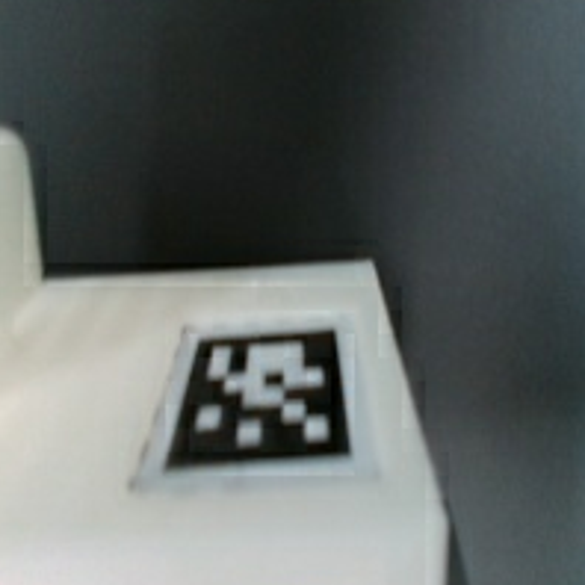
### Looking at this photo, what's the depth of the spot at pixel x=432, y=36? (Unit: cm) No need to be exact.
In camera coordinates, the spot at pixel x=432, y=36 has a depth of 8 centimetres.

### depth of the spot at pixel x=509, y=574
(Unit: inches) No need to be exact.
Seen from the camera, the spot at pixel x=509, y=574 lies at a depth of 4 inches.

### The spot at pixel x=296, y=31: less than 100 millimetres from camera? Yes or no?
yes

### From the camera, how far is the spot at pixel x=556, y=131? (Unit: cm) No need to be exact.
The z-distance from the camera to the spot at pixel x=556, y=131 is 8 centimetres.

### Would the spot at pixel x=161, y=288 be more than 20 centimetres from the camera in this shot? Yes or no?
no

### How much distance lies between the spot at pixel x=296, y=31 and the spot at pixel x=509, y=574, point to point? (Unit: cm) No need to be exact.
The segment joining the spot at pixel x=296, y=31 and the spot at pixel x=509, y=574 has a length of 8 centimetres.

